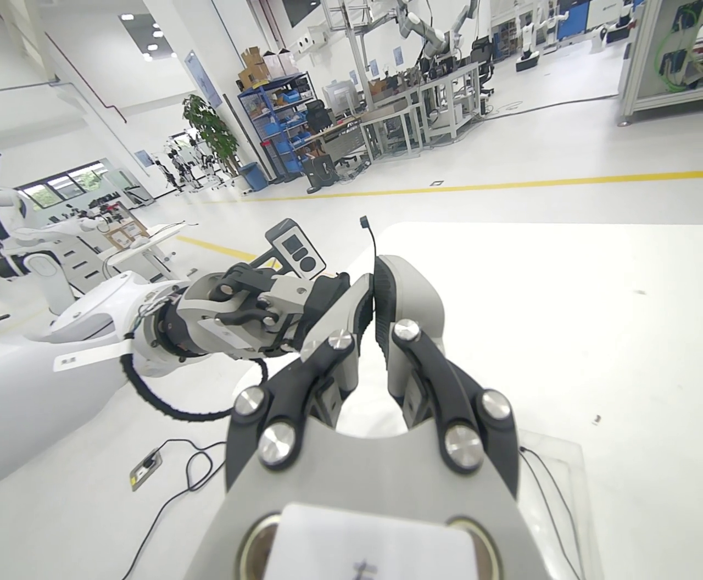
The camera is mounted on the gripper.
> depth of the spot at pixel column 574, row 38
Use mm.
4503
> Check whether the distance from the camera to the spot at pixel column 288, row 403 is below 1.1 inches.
No.
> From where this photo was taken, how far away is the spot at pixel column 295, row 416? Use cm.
6.4
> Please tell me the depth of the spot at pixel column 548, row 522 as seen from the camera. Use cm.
20.7
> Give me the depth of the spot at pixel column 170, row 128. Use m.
5.550
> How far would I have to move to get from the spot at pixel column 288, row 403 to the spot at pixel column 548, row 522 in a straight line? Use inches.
11.2
